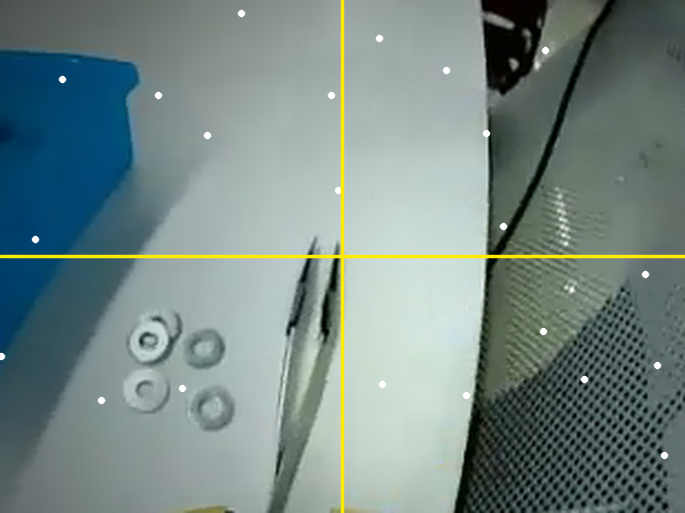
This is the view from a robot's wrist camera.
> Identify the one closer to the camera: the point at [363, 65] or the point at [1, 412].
point at [1, 412]
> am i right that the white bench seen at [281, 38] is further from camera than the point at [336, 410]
yes
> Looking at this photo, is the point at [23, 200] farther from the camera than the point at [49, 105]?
no
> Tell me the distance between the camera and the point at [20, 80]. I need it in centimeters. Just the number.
18.6
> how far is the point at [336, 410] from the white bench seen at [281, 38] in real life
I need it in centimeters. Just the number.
27.4
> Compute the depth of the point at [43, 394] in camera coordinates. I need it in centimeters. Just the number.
13.6
